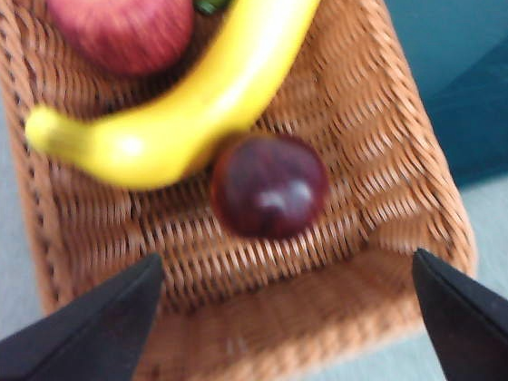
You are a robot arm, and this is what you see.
Sorting by position in the frame with the highest in the image listed first, which of the apple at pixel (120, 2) or the banana comes first? The apple.
If a waterline drawn on the image rose steadily from its bottom edge, which of the apple or the banana would it reach first? The banana.
Looking at a transparency of this image from its reverse side, is the banana to the left or right? Right.
